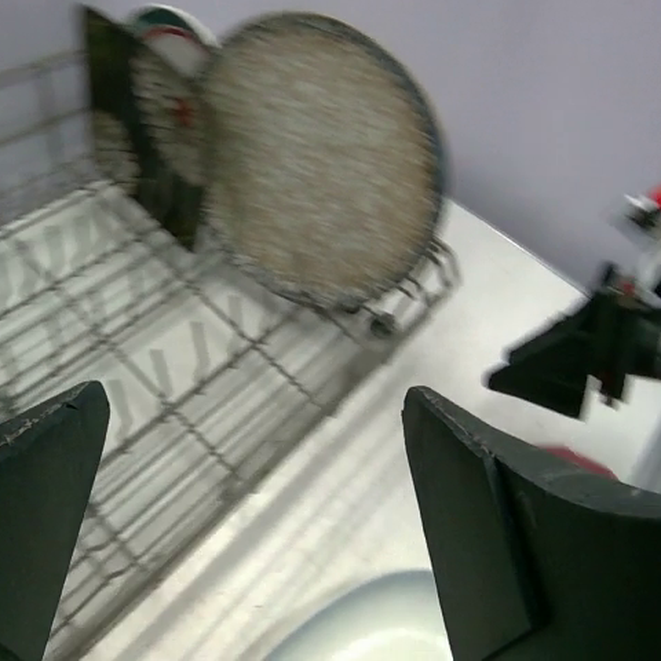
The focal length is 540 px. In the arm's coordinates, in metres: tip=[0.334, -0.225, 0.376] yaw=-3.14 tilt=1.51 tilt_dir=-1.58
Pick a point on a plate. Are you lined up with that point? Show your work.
Plate: pixel (324, 198)
Going straight down, the gripper lands at: (194, 611)
Gap right in the image ≈ 0.084 m
Gap up in the image ≈ 0.331 m
Image right, in the arm's axes = (cos(yaw), sin(yaw)) = (cos(-3.14), sin(-3.14)) = (-1.000, -0.002)
Image up, in the arm's axes = (-sin(yaw), cos(yaw)) = (0.002, -1.000)
Move = gap right × image right + gap up × image up = 0.084 × (-1.000, -0.002) + 0.331 × (0.002, -1.000) = (-0.083, -0.331) m
Goal = tip + move = (0.334, -0.225) + (-0.083, -0.331) = (0.251, -0.556) m
Distance to move = √((-0.083)² + (-0.331)²) = 0.341 m
Lined up (within 0.02 m)? 0.341 ≥ 0.02, so no
